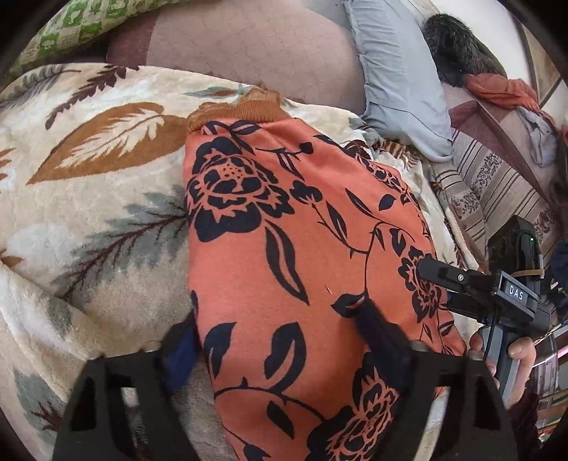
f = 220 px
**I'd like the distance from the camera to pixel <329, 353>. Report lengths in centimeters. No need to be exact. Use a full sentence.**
From the lens, pixel <329, 353> is about 9 centimeters away.

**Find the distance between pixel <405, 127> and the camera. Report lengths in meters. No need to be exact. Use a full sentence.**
Seen from the camera, pixel <405, 127> lies at a depth of 0.32 meters.

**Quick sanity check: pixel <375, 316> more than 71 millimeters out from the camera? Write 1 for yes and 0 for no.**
1

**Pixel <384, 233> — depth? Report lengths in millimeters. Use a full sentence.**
Pixel <384, 233> is at a depth of 155 millimeters.

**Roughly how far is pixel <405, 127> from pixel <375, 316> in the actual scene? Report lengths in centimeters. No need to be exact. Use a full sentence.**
Measured in 3D, the distance from pixel <405, 127> to pixel <375, 316> is 39 centimeters.

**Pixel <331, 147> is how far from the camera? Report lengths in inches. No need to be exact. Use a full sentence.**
The estimated depth of pixel <331, 147> from the camera is 6 inches.

